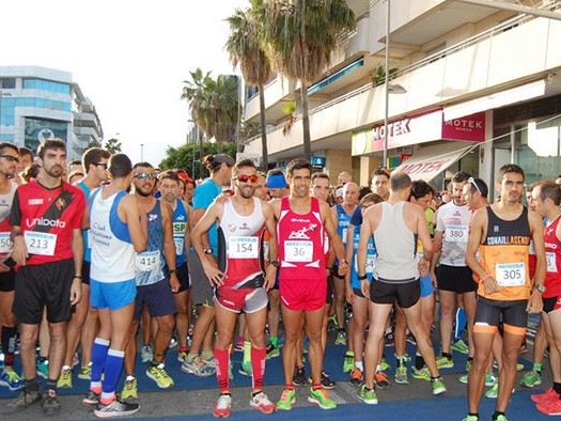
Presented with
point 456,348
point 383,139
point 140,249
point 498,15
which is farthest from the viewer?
point 383,139

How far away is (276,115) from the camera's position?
35838mm

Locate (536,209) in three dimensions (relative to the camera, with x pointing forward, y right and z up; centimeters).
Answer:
(465, 236, 0)

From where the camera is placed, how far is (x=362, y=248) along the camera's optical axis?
4.67 metres

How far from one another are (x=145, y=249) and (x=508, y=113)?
40.9 feet

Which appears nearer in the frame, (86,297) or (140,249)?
(140,249)

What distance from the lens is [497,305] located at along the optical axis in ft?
13.0

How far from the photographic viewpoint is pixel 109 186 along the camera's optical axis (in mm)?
4329

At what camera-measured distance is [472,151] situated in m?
15.7

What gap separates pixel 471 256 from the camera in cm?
412

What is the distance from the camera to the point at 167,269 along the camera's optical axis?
5172 millimetres

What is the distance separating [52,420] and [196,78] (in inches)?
1603

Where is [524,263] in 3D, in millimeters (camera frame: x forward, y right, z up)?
(3963, 1907, -414)

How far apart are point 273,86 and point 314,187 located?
85.1 ft

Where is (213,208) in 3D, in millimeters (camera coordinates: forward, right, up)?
(4407, -562, 13)

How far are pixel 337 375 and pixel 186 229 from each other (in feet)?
7.39

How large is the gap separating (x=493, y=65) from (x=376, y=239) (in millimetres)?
9671

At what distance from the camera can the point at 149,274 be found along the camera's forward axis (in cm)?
472

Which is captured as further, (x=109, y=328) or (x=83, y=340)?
(x=83, y=340)

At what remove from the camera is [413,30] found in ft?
55.3

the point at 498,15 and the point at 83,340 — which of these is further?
the point at 498,15

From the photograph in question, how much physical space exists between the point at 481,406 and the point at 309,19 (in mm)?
17016

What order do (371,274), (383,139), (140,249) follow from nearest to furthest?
(140,249), (371,274), (383,139)
